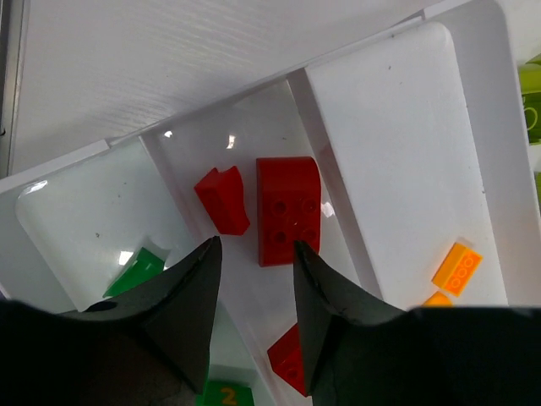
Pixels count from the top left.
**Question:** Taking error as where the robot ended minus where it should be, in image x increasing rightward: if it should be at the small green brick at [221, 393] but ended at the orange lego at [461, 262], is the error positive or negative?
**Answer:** positive

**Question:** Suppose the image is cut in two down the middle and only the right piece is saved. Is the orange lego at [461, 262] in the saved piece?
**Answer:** yes

